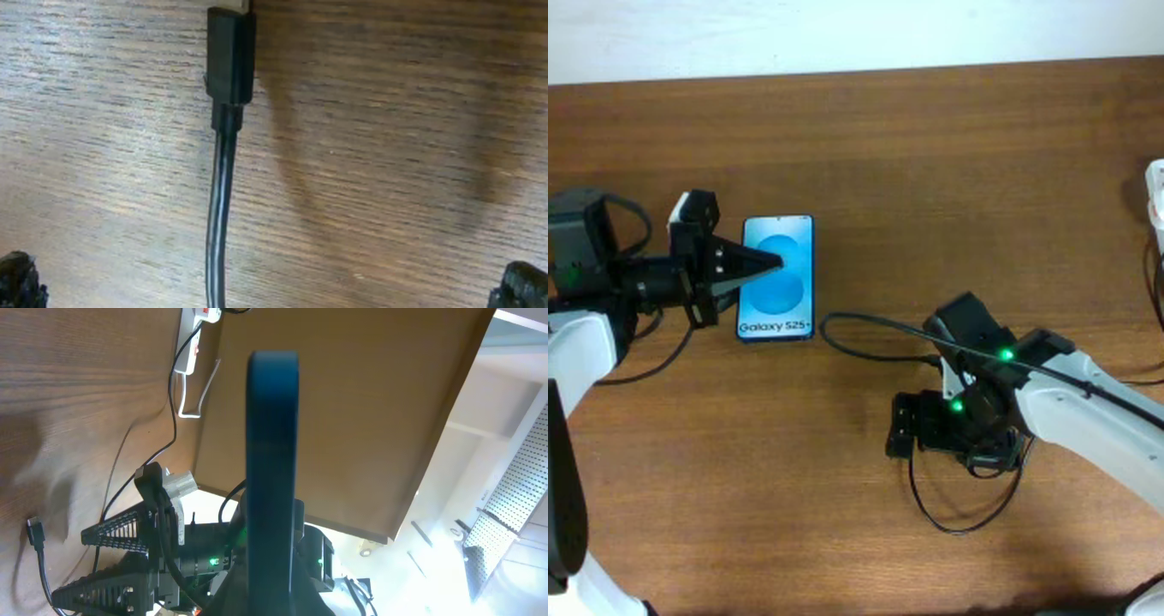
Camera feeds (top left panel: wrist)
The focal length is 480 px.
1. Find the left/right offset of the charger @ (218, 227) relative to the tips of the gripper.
Left by 0.013 m
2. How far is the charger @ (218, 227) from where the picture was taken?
About 0.111 m
